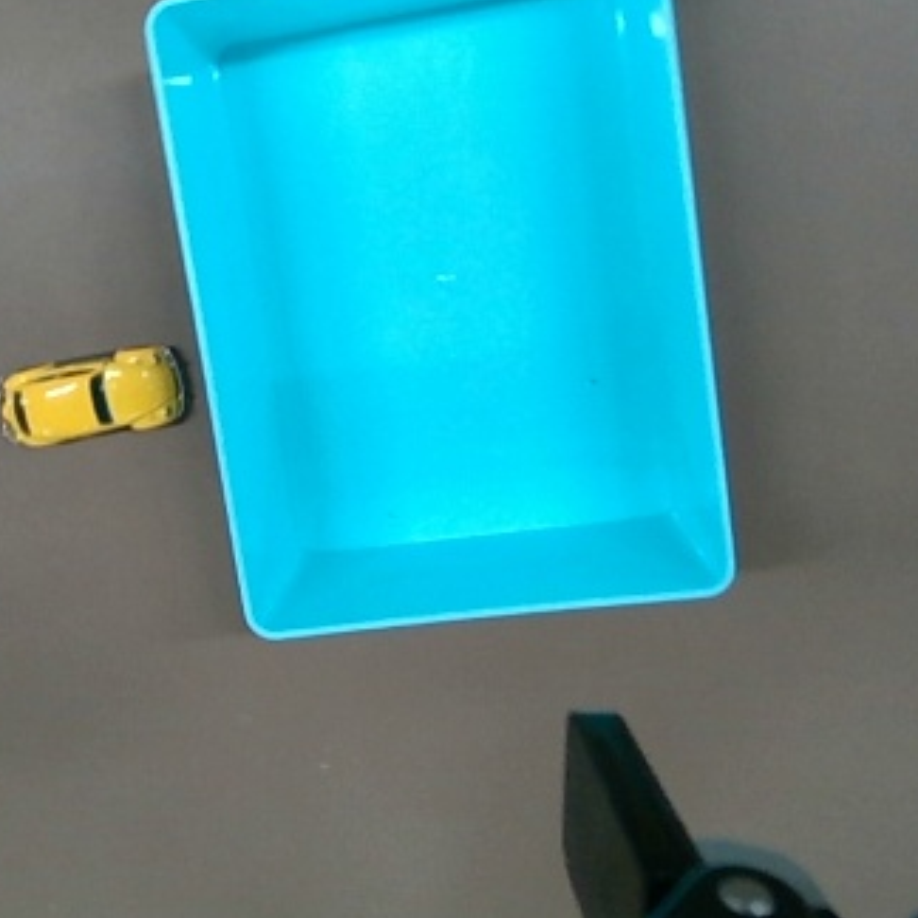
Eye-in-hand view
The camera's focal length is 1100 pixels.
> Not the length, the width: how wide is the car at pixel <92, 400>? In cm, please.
Best guess: 4 centimeters.
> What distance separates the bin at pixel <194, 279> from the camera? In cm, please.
The bin at pixel <194, 279> sits about 54 centimeters away.
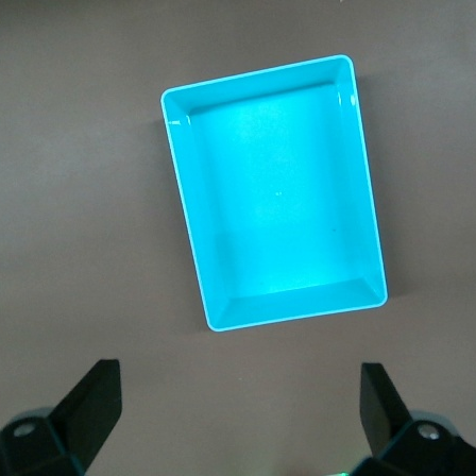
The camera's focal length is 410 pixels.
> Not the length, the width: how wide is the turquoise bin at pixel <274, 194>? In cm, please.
Best guess: 24 centimeters.
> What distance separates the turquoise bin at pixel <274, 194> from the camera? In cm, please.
The turquoise bin at pixel <274, 194> sits about 61 centimeters away.
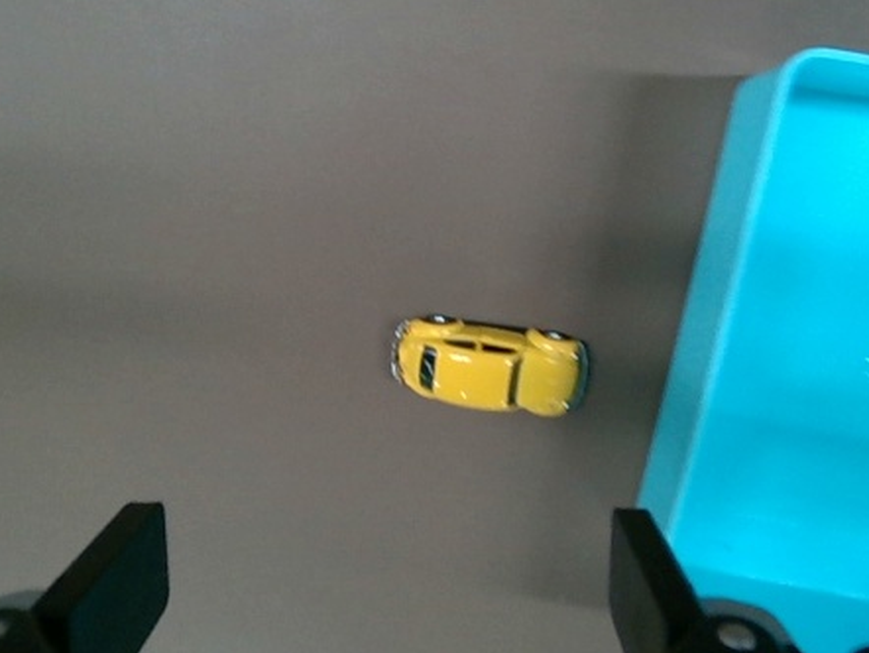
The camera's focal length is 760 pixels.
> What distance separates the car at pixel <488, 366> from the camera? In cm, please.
The car at pixel <488, 366> sits about 42 centimeters away.
